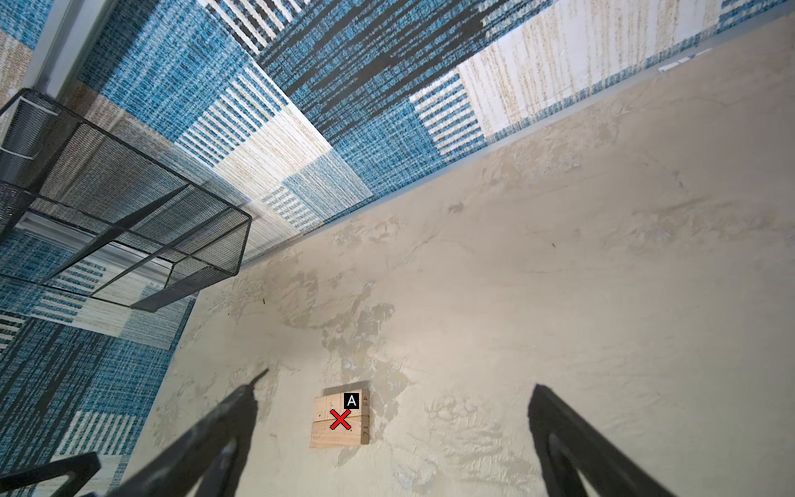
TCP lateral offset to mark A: Left 56mm.
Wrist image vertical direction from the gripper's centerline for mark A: Down.
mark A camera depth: 315mm.
